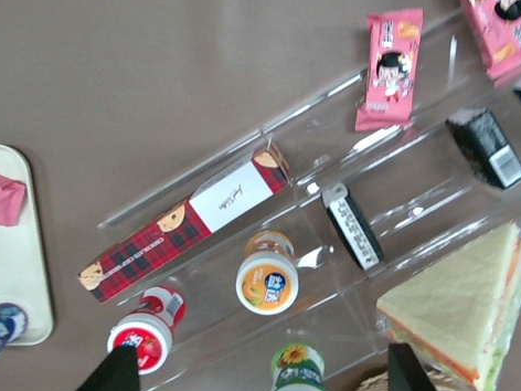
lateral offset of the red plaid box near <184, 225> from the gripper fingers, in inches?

The left/right displacement of the red plaid box near <184, 225> relative to the tool tip is 4in to the left.

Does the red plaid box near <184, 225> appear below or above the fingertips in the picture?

In the picture, the red plaid box near <184, 225> is above the fingertips.

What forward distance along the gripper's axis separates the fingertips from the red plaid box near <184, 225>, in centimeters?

The forward distance from the fingertips along the gripper's pointing direction to the red plaid box near <184, 225> is 27cm.

